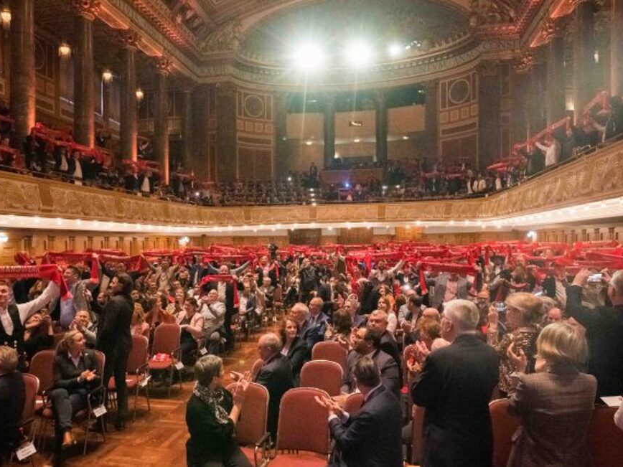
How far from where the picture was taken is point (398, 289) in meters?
8.56

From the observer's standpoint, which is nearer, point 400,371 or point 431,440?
point 431,440

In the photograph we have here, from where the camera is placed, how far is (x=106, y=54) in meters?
22.5

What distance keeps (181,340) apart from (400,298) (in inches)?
117

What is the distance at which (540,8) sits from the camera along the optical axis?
2110 cm

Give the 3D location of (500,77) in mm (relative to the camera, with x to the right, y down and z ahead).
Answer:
(8167, -6881, 25018)

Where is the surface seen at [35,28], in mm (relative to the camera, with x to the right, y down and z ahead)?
(-10468, -7817, 19252)

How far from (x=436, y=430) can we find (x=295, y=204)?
72.3 ft

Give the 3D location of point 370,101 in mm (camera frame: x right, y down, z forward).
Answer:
(3334, -7718, 32207)

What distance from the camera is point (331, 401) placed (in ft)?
10.1

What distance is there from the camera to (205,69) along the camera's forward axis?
1058 inches

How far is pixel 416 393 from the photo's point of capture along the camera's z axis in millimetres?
2808

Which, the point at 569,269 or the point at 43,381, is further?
the point at 569,269

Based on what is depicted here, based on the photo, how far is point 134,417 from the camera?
569 centimetres

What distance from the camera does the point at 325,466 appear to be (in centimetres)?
357

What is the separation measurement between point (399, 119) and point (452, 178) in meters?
8.86

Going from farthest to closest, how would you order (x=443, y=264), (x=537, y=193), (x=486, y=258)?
(x=537, y=193) → (x=486, y=258) → (x=443, y=264)

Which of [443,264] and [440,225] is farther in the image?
[440,225]

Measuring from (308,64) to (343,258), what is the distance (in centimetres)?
1948

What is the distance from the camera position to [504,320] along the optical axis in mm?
5439

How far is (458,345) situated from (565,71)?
21893 mm

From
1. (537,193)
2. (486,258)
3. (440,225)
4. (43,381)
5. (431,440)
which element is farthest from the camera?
(440,225)

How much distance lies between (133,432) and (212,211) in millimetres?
18973
